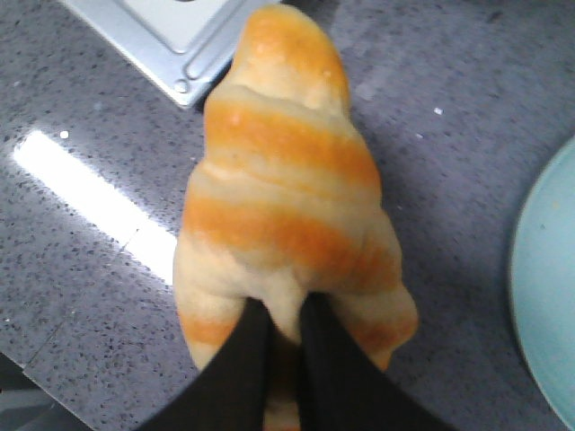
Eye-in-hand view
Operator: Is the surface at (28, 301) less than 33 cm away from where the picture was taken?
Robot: Yes
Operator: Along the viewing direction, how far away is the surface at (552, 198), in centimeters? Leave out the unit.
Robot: 26.4
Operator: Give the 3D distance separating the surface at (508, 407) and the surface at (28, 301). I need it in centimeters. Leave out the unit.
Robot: 28.2
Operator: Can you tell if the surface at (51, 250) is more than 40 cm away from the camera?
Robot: No
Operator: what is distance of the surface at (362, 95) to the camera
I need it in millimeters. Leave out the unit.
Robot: 266
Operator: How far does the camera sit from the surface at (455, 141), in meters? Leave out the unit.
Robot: 0.268
